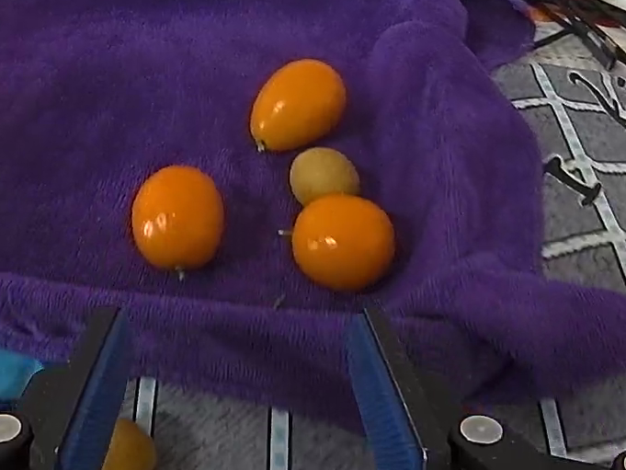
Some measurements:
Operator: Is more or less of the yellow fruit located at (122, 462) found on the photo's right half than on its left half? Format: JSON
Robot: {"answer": "less"}
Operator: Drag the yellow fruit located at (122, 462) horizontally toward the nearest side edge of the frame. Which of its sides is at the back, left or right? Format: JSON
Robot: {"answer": "right"}
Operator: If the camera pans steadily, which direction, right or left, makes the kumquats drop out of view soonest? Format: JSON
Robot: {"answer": "right"}
